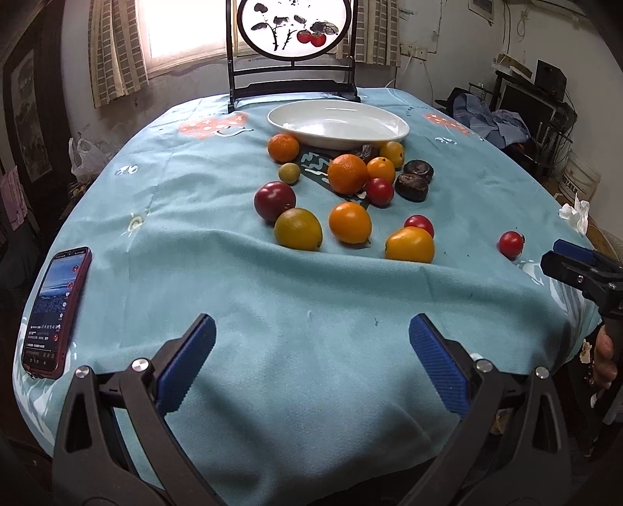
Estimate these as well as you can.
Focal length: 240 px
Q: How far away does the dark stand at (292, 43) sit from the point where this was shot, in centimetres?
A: 47.1
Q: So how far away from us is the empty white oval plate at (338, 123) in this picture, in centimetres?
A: 42.4
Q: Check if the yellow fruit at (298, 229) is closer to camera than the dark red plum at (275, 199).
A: yep
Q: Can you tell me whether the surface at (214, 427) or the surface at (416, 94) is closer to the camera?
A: surface at (214, 427)
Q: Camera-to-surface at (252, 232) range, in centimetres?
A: 22.2
